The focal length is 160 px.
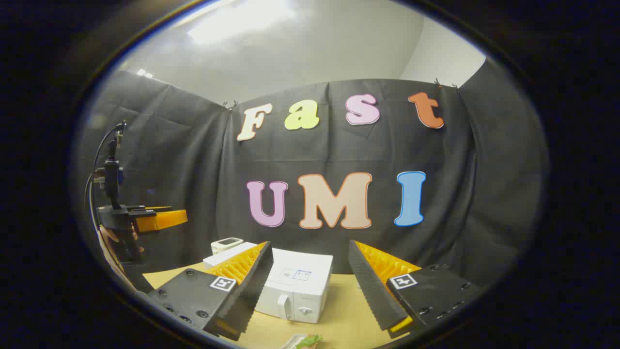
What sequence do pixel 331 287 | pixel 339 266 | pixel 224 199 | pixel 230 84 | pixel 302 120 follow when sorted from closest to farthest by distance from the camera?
pixel 331 287 < pixel 339 266 < pixel 302 120 < pixel 224 199 < pixel 230 84

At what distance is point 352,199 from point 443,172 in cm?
49.7

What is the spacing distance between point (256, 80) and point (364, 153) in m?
1.266

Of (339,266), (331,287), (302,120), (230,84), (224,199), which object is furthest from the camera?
(230,84)

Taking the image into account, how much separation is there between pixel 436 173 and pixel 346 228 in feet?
1.771

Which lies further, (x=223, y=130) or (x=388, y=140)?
(x=223, y=130)

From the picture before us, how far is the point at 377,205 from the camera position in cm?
65.9

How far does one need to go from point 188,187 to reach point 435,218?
1.448m

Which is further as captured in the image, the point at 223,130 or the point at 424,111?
the point at 223,130

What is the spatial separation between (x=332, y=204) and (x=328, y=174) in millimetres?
165

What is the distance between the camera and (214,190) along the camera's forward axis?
961 mm

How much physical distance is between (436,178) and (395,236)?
0.378 meters

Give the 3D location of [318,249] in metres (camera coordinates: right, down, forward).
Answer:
(0.039, 0.425, 0.733)

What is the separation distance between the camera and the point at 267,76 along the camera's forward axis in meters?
1.069

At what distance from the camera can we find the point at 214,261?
0.398 metres

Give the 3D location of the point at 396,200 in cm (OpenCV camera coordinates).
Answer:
(39.1, 11.7, 62.9)

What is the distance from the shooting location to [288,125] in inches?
34.05

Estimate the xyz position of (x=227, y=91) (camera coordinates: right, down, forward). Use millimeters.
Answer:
(-804, -950, 1095)

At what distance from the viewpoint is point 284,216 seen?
0.805 meters

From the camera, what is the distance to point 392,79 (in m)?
0.665

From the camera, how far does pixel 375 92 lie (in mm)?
703

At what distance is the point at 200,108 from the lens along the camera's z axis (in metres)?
0.835

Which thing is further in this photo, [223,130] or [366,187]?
[223,130]
